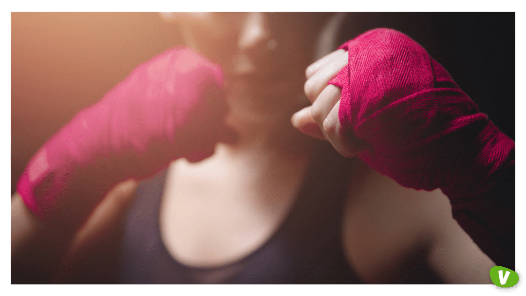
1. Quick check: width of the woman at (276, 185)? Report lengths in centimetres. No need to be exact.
38
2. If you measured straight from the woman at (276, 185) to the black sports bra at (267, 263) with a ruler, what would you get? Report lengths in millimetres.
109
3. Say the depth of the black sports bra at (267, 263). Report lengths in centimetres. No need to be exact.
54
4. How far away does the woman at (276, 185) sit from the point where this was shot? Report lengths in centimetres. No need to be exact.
54
